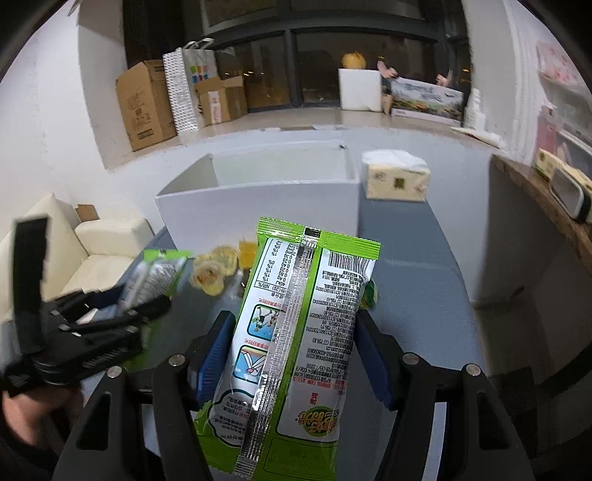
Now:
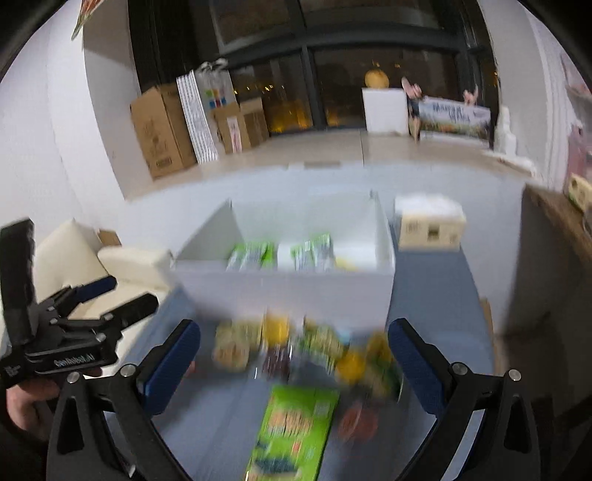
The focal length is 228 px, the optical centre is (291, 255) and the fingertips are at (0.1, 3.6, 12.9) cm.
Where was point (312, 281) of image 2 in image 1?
[283, 193]
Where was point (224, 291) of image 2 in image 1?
[202, 218]
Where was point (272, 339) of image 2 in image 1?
[247, 266]
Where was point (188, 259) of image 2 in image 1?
[171, 192]
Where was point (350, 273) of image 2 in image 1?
[318, 183]
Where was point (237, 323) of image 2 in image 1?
[213, 249]
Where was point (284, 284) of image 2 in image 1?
[257, 200]
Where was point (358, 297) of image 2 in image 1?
[327, 210]
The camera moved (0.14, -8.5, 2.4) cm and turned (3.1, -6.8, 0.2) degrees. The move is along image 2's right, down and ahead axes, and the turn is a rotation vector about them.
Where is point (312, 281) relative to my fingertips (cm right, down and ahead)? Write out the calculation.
Match in image 1: (283, 193)
Lens distortion: small
With the camera's turn undone = (283, 193) rotated by (-3.1, 6.8, -0.2) degrees = (310, 206)
Parallax in y = 206 - 281 = -75 px
Pixels from centre = 206 - 255 = -49 px
Depth = (focal length * move down - pixels from centre * move ahead) / parallax = (228 * (-8.5) - (-49) * 2.4) / (-75) = (-1938 - (-117.6)) / (-75) = -1820.4 / (-75) = 24.3 cm
Right of the camera = (x - centre x) * depth / focal length = (312 - 291) * 24.3 / 228 = 2.2 cm
Down from the camera = (y - centre y) * depth / focal length = (281 - 255) * 24.3 / 228 = 2.8 cm
Offset = (right, down, depth) - fingertips = (2.2, 2.8, 24.3) - (0.1, 3.6, 12.9) = (2.1, -0.8, 11.4) cm
Would closing now pinch that exact spot? no
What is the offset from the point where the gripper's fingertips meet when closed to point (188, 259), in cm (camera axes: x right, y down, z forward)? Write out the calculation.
Match in image 1: (171, 192)
Lens distortion: too large to triangulate
Depth by eye ~ 32.1 cm
Right of the camera ~ -15.6 cm
Down from the camera ~ 0.5 cm
Offset = (right, down, depth) - fingertips = (-15.6, 0.5, 32.1) - (0.1, 3.6, 12.9) = (-15.7, -3.1, 19.2) cm
Would closing now pinch that exact spot? no
